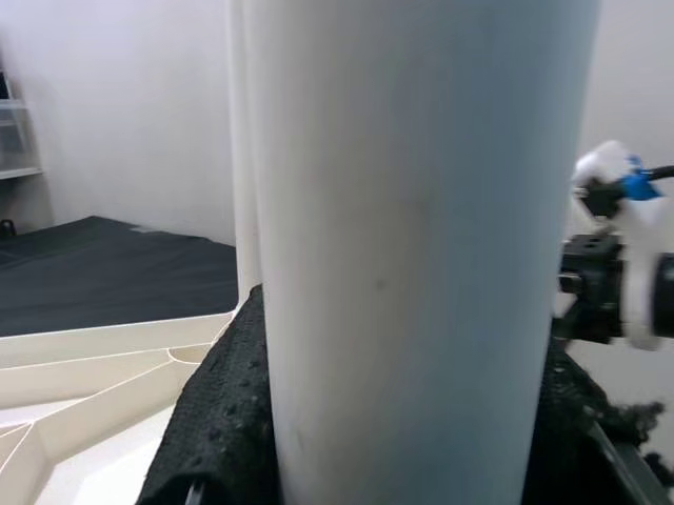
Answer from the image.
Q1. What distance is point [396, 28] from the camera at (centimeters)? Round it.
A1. 5 cm

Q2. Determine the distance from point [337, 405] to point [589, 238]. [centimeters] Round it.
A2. 24 cm

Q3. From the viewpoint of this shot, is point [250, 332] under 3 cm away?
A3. no

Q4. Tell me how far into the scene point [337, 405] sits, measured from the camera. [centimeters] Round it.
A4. 6 cm

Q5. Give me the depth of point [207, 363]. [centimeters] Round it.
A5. 7 cm

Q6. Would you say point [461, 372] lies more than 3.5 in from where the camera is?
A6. no

